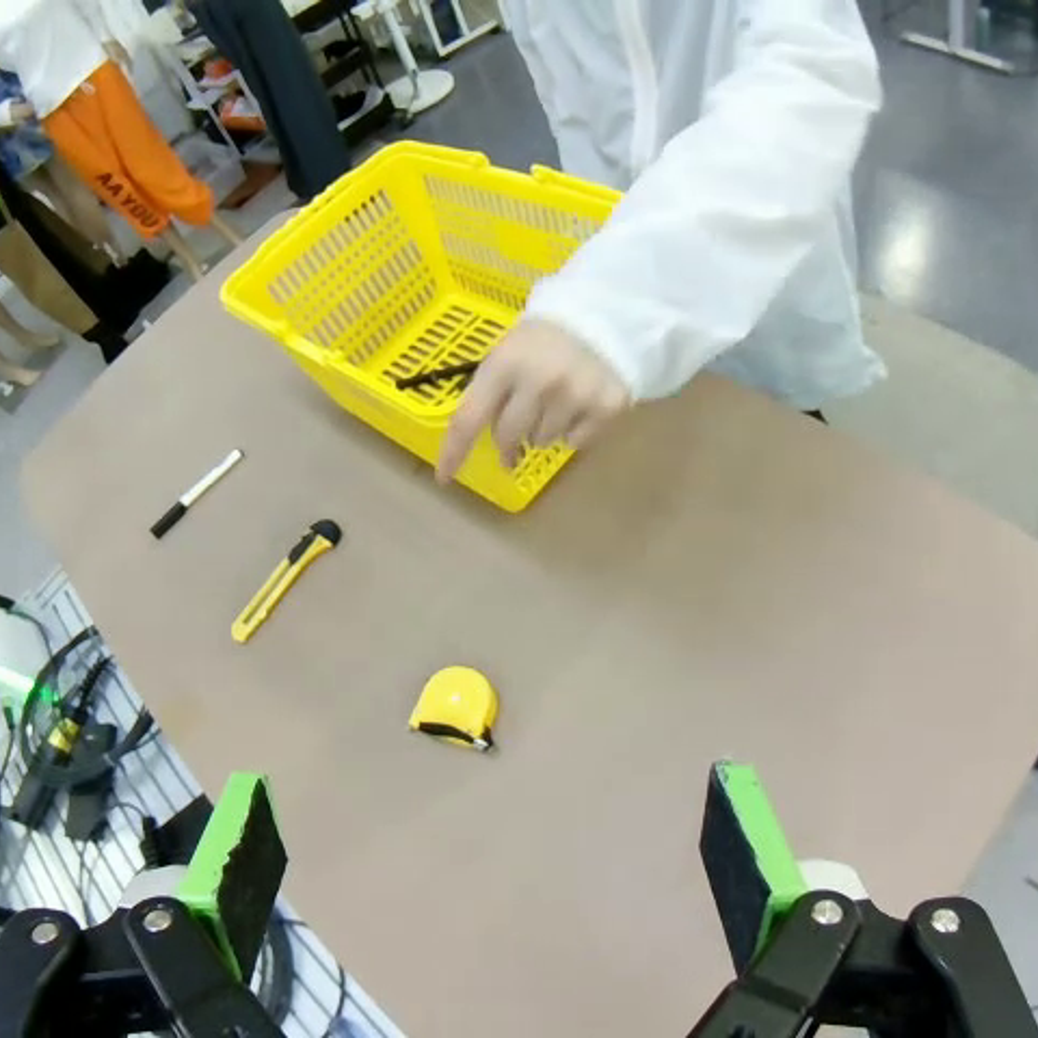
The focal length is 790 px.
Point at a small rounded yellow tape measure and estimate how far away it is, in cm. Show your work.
Position in the image: (457, 703)
Edges: (422, 693), (496, 717)
Size in the image = √((496 − 422)² + (717 − 693)²) = 78 px
Actual size ≈ 6.1 cm
Depth = focal length × actual size / size in the image = 790 × 6.1 / 78 = 61.8 cm
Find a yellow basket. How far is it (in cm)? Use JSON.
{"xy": [401, 275], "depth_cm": 81.6}
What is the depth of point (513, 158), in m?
2.59
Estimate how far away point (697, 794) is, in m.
0.52
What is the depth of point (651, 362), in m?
0.45
